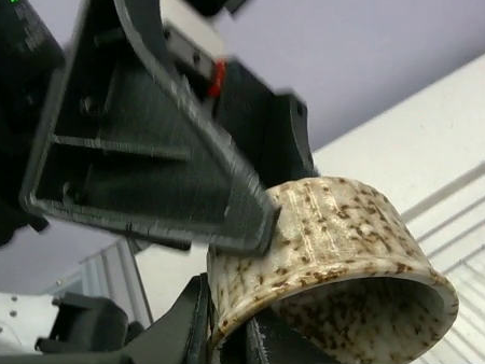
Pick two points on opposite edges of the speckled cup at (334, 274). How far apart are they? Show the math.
Real size ≈ 5.4 cm
Edge pixels: (212, 294), (428, 260)
Size in pixels = √((428 − 212)² + (294 − 260)²) = 219 px
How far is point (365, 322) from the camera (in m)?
0.14
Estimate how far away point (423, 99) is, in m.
0.69
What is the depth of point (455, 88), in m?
0.67
